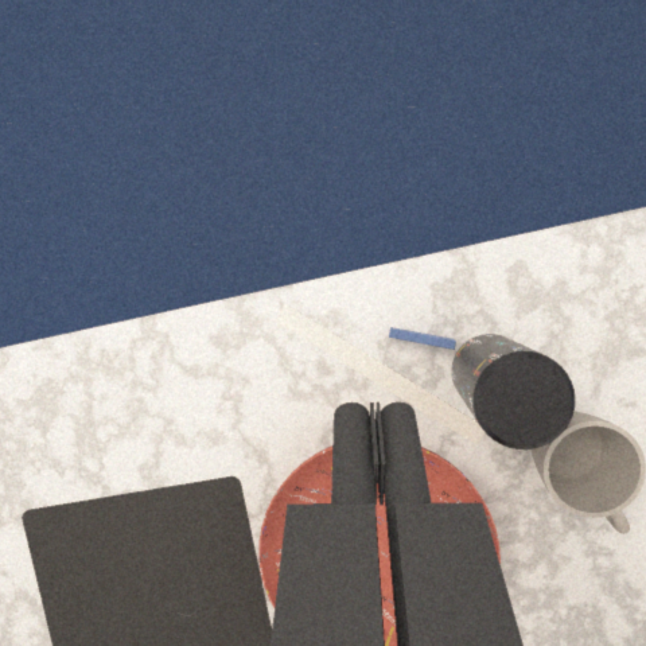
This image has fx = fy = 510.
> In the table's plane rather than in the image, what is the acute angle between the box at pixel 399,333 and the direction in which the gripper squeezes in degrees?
11°
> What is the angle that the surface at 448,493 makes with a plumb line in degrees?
56°
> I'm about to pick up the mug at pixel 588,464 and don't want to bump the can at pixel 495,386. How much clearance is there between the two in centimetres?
2.4 cm
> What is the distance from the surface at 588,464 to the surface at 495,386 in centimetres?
18.3 cm
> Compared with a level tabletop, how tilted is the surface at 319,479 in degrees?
32°
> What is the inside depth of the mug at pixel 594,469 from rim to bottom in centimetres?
5.6 cm
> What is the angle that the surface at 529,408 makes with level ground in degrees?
0°
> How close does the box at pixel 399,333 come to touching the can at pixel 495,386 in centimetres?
0.6 cm
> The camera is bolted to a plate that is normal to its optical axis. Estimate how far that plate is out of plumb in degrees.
82°
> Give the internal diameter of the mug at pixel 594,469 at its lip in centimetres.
6.8 cm
